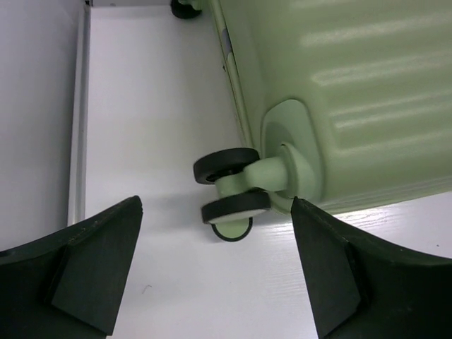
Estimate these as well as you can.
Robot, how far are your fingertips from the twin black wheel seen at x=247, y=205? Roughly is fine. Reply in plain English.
6 centimetres.

